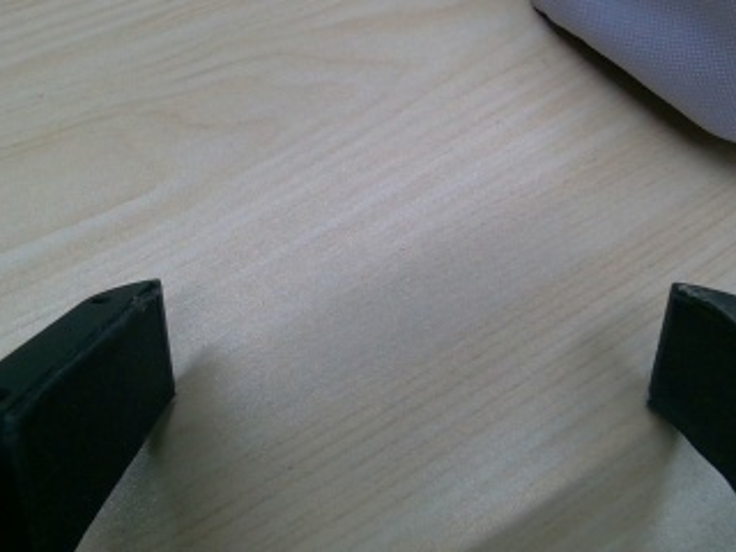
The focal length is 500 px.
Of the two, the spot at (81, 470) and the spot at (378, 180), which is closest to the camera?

spot at (81, 470)

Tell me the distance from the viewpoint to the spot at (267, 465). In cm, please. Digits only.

9.2

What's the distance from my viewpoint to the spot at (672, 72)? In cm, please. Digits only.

11.2

